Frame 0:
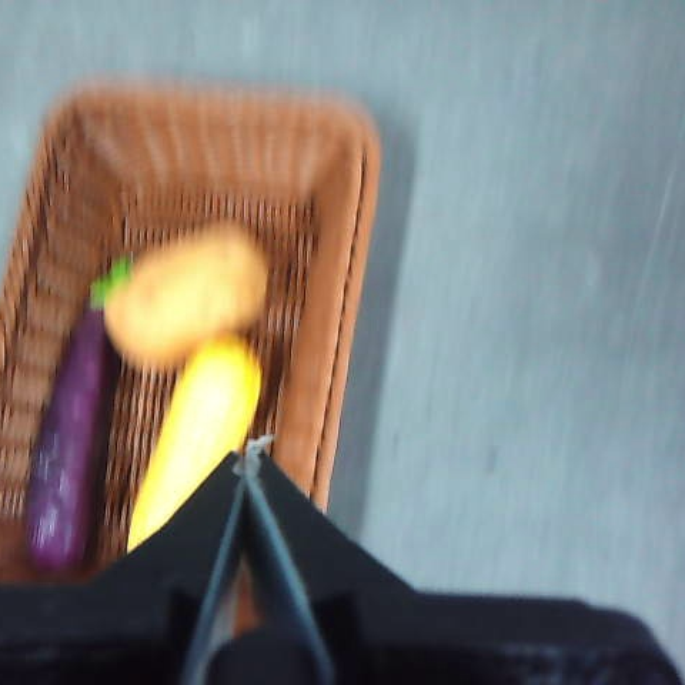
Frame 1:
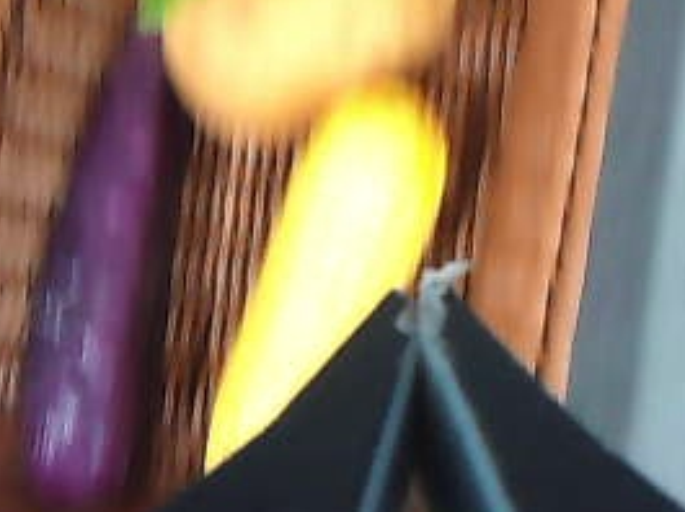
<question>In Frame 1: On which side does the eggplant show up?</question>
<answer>left</answer>
